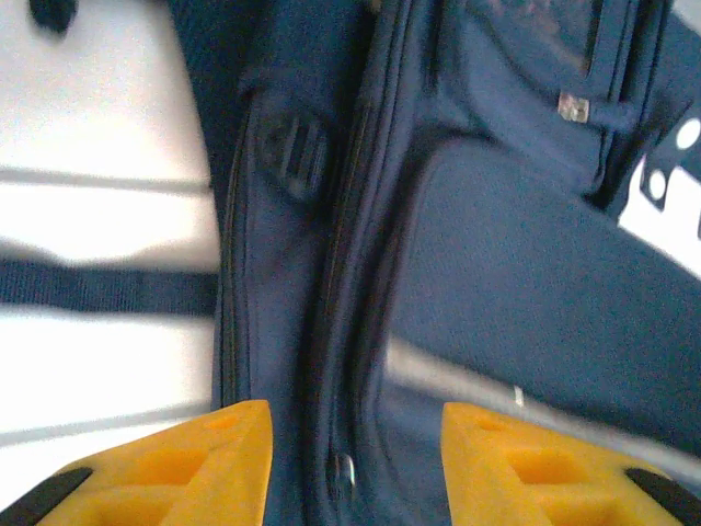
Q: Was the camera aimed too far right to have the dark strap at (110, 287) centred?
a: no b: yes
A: b
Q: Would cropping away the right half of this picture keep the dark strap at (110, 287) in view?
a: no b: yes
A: b
